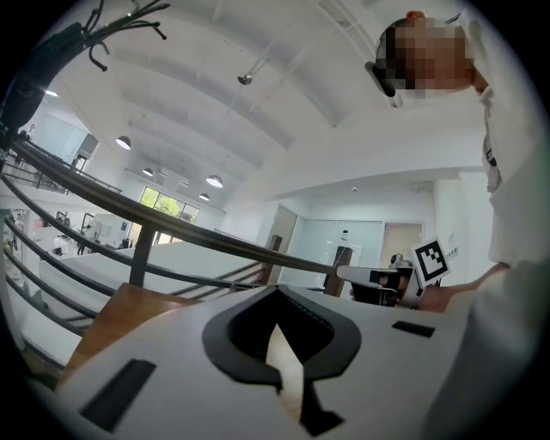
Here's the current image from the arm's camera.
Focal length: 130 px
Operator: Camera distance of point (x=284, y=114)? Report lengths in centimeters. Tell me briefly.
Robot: Close to 244 cm.
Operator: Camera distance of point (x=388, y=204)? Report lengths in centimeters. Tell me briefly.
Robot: Close to 253 cm.
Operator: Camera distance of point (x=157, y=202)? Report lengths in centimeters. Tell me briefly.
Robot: Close to 472 cm.
